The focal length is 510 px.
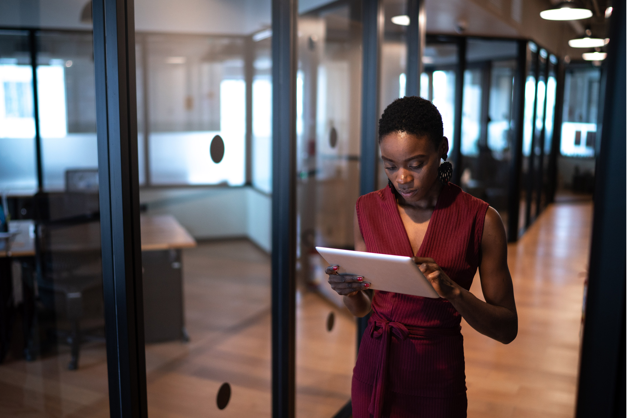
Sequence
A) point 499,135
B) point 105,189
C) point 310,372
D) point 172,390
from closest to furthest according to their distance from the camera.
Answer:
point 105,189
point 172,390
point 310,372
point 499,135

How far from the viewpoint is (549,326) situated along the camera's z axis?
14.7 ft

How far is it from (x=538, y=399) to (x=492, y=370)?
0.42 metres

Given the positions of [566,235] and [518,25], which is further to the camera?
[566,235]

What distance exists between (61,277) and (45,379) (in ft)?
1.95

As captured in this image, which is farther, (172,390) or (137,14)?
(172,390)

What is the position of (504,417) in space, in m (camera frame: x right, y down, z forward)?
(1.09, 1.18, 2.91)

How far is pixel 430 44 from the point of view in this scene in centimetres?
645

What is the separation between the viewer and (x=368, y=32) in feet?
9.34

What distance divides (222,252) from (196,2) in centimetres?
163

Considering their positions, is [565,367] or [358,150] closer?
[565,367]

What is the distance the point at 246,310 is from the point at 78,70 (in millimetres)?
2008

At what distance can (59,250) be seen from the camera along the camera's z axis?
8.33 ft

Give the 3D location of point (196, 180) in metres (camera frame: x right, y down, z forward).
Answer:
(-0.63, -0.15, 2.77)

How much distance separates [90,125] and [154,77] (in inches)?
17.7

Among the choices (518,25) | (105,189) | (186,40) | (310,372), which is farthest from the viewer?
(518,25)

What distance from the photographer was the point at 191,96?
113 inches

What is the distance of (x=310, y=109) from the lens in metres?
4.45

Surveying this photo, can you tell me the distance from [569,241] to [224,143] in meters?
6.84

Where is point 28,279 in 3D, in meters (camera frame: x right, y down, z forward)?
(-1.27, 0.32, 2.29)

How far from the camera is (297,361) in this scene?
143 inches

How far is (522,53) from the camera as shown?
22.7 feet

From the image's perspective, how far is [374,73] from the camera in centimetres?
283
